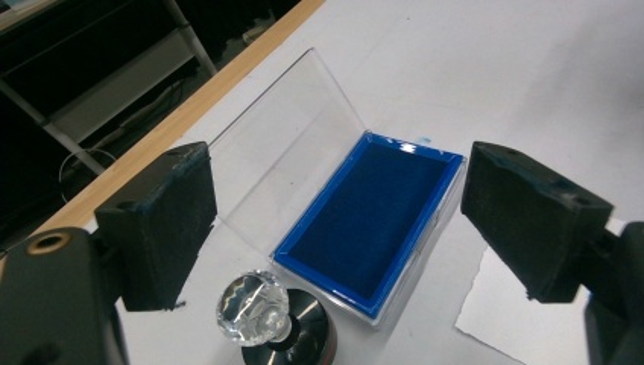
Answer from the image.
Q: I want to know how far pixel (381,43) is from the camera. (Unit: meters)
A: 0.403 meters
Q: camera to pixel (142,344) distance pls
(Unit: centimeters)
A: 23.0 centimeters
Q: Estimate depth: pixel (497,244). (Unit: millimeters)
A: 90 millimeters
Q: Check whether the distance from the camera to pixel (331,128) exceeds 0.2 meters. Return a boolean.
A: True
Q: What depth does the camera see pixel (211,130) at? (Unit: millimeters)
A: 380 millimeters
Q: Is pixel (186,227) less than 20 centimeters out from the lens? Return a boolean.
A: True
